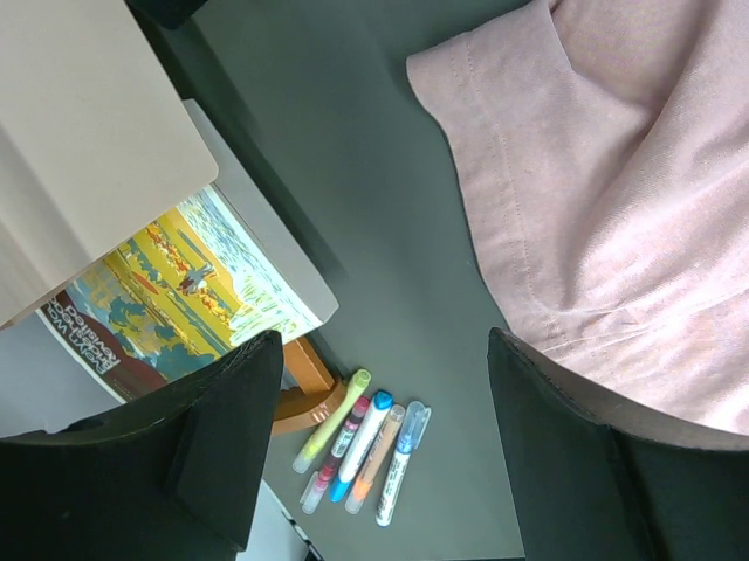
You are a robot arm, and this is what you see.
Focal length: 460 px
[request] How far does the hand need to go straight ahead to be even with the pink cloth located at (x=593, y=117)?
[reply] It's 8.2 cm.
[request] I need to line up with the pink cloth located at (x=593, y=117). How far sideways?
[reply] 8.1 cm right or so.
